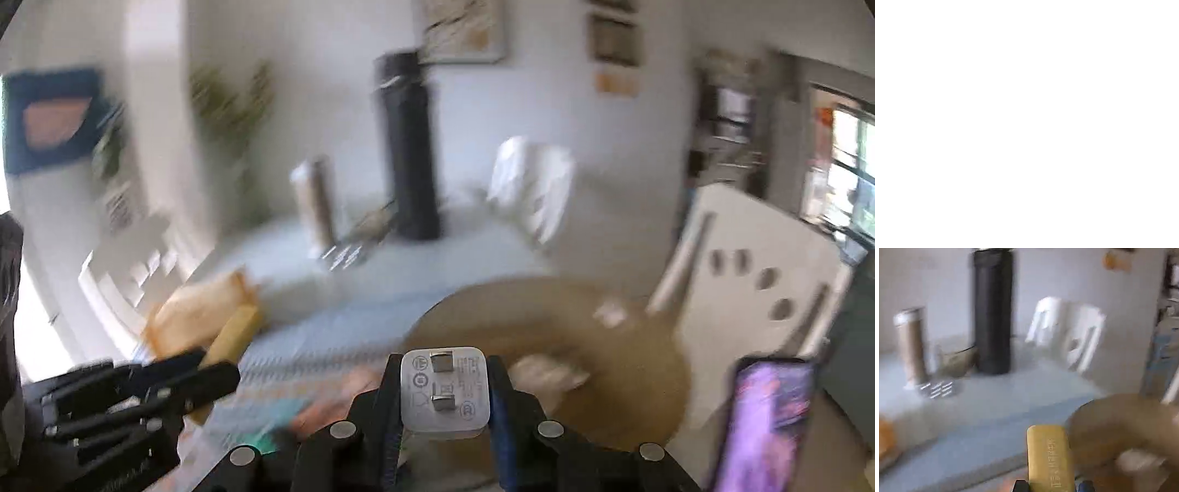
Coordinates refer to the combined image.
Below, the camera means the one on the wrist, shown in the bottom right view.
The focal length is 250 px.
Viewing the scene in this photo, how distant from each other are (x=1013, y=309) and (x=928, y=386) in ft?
0.91

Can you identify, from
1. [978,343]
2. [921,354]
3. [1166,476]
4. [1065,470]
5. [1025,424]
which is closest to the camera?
[1065,470]

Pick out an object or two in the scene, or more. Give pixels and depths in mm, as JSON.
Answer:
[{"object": "yellow box", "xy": [1053, 489], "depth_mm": 106}]

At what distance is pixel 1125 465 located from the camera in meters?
0.34

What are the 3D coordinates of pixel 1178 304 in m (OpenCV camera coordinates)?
(2.448, -1.249, 3.610)

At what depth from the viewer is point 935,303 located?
91.3 cm

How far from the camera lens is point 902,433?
41.6 centimetres

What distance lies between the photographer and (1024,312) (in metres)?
1.13

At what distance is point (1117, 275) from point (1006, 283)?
3.194 feet

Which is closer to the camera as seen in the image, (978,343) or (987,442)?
(987,442)

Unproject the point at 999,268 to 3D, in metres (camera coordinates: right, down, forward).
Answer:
(-0.070, -0.236, 0.541)

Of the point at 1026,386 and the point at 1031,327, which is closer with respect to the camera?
the point at 1026,386

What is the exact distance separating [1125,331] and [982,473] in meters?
1.39

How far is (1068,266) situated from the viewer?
1140mm

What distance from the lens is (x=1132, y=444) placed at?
15.52 inches

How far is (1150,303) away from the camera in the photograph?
1.50 metres

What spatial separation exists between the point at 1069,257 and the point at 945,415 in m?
0.97

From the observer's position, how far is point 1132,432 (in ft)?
1.33
